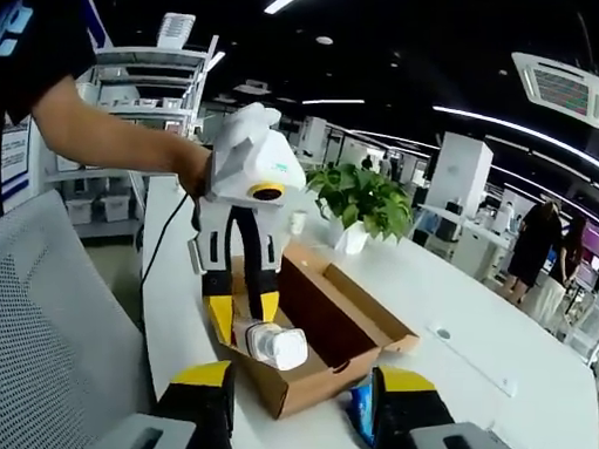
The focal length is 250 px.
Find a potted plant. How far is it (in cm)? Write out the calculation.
Pixel: (368, 205)
Edge pixels: (349, 164), (372, 236)
Apparent size = sqrt((372 - 349)^2 + (236 - 164)^2) = 76 px
True size: about 23.9 cm
Distance = focal length * true size / apparent size = 250 * 23.9 / 76 = 78.6 cm
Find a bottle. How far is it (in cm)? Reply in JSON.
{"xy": [274, 346], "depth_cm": 15.7}
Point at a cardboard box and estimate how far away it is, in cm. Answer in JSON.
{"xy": [347, 326], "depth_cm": 37.0}
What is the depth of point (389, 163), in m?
5.66
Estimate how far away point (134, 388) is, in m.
0.23
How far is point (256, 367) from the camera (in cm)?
29.8
